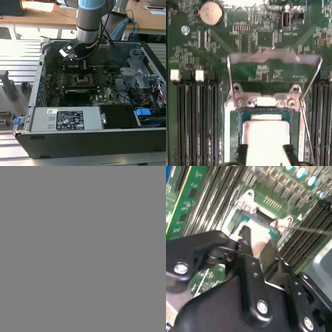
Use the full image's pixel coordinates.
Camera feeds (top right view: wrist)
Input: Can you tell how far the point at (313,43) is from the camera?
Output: 17.4cm
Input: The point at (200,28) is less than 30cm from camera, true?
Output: Yep
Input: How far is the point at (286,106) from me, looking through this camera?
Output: 17.4cm
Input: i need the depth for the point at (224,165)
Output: 11.8cm
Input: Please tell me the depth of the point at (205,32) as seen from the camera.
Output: 17.2cm
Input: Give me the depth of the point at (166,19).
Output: 17.1cm
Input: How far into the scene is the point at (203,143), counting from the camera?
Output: 17.9cm
